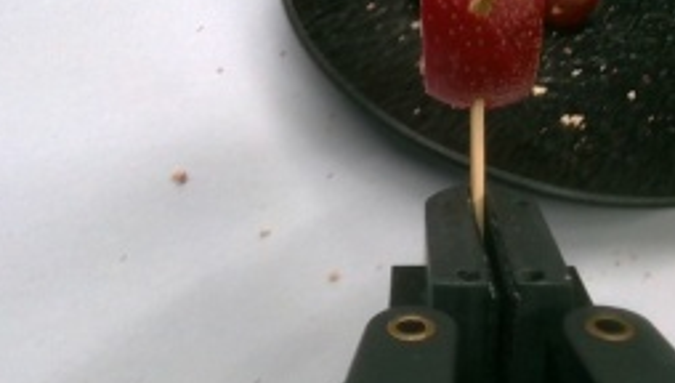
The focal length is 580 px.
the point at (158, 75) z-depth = 20.6 centimeters
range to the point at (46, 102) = 19.7 centimeters
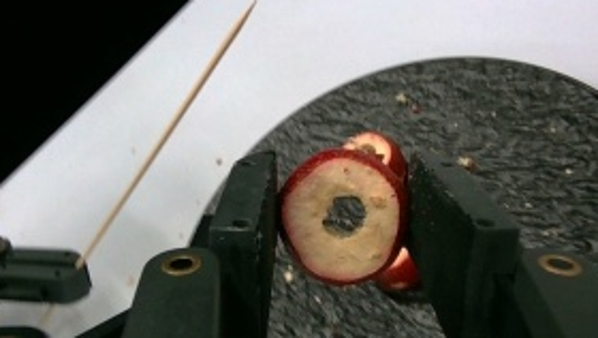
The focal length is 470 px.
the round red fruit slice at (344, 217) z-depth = 21.9 centimeters
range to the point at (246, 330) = 7.5 centimeters
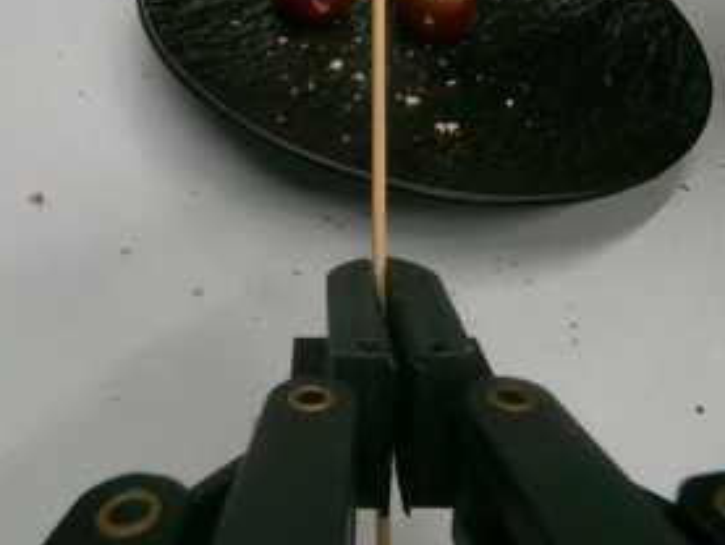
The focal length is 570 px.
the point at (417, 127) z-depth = 18.4 centimeters
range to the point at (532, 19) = 24.1 centimeters
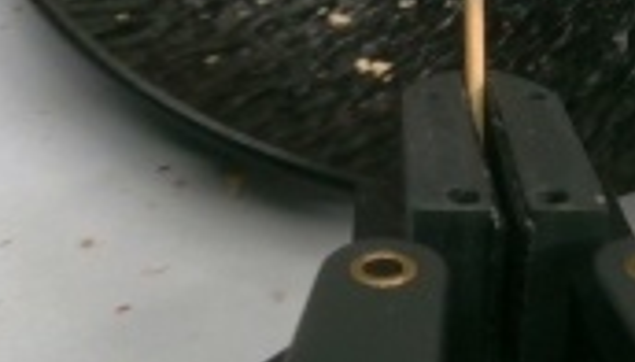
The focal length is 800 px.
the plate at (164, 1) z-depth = 17.4 centimeters
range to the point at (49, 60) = 17.8 centimeters
